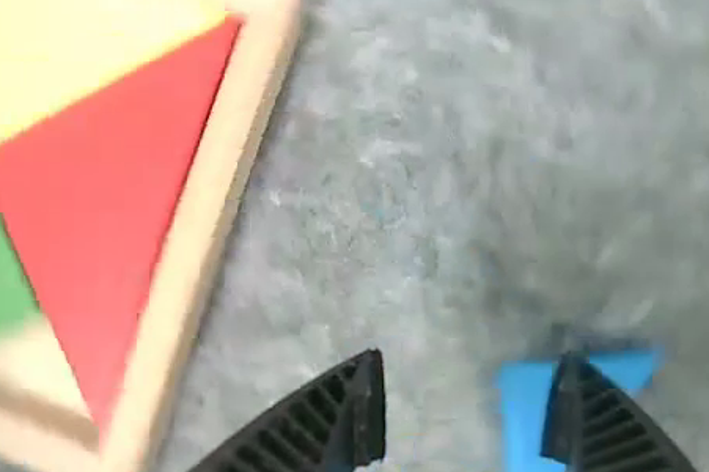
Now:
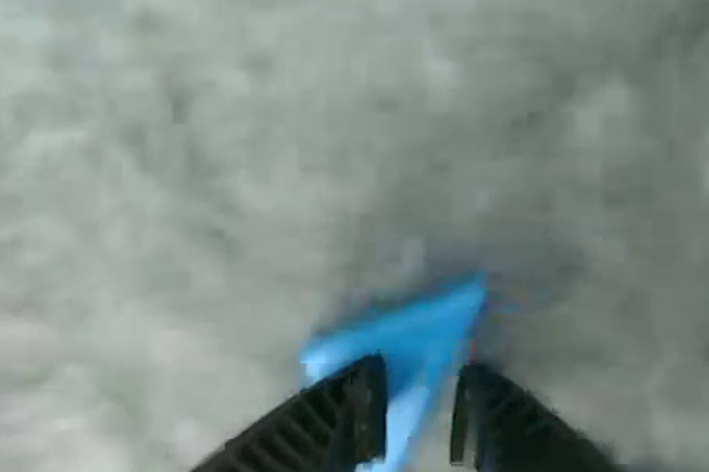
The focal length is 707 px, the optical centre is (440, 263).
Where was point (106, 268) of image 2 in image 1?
[399, 273]
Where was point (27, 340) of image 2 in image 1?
[311, 308]
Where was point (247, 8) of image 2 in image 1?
[581, 133]
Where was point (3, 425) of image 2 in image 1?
[257, 368]
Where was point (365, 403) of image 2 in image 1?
on the gripper
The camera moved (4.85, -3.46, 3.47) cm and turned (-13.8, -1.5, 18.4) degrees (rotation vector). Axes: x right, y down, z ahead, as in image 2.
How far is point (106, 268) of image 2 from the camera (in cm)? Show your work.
Same point in image 1: (399, 273)
Lens distortion: small
Without the rotation = (399, 273) rotated by (13.8, 1.5, -18.4) degrees = (394, 113)
Parallax in x = 394 - 106 = 288 px
Pixels from centre = 394 - 440 = -46 px
Depth = (focal length × move right - pixels from centre × move ahead) / parallax = (707 × 4.85 - (-46) × 3.47) / 288 = (3428.95 - (-159.62)) / 288 = 3588.57 / 288 = 12.5 cm
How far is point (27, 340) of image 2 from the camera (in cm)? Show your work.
Same point in image 1: (311, 308)
Lens distortion: small
Without the rotation = (311, 308) rotated by (13.8, 1.5, -18.4) degrees = (323, 175)
Parallax in x = 323 - 27 = 296 px
Pixels from centre = 323 - 440 = -117 px
Depth = (focal length × move right - pixels from centre × move ahead) / parallax = (707 × 4.85 - (-117) × 3.47) / 296 = (3428.95 - (-405.99)) / 296 = 3834.94 / 296 = 13.0 cm
